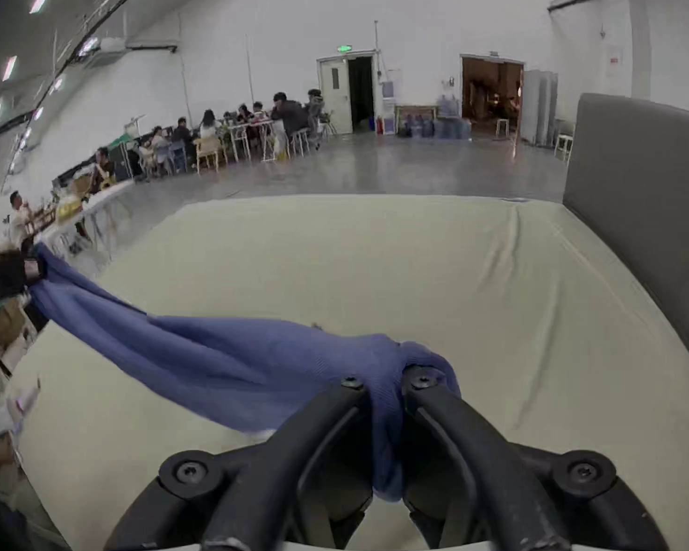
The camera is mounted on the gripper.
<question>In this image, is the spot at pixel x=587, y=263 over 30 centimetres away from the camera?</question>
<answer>Yep.</answer>
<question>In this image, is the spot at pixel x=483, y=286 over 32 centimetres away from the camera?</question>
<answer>Yep.</answer>
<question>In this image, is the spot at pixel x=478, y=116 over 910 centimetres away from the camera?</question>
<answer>Nope.</answer>
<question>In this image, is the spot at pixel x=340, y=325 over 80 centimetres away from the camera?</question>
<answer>Nope.</answer>
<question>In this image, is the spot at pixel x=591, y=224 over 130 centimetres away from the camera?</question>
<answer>Nope.</answer>
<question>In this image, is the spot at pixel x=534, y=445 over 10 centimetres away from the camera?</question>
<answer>Yep.</answer>
